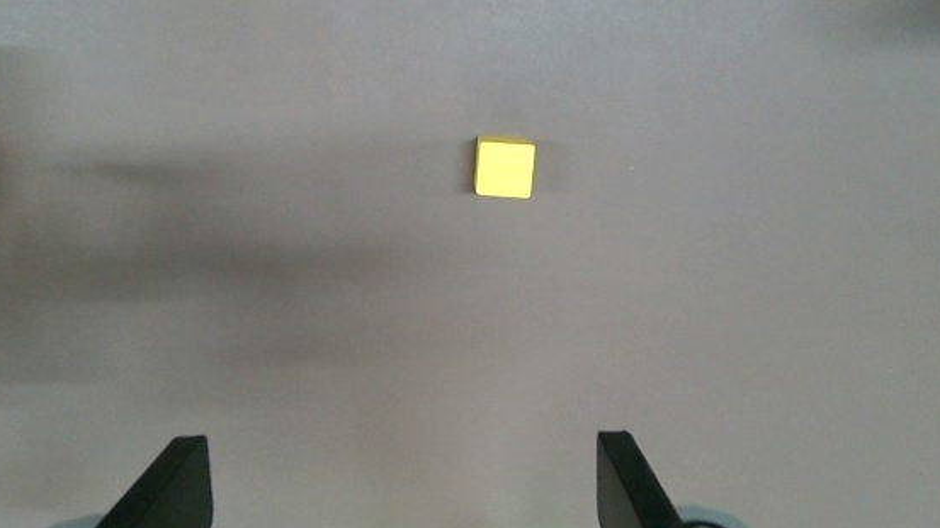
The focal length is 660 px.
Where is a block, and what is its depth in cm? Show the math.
Position in the image: (507, 165)
Edge pixels: (474, 165), (534, 169)
Span in the image = √((534 - 474)² + (169 - 165)²) = 60 px
True span ≈ 5.4 cm
Distance from the camera = focal length · true span / span in the image = 660 · 5.4 / 60 = 59.4 cm
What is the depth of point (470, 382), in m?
0.698
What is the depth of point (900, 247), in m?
0.659
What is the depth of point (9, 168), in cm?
64.8
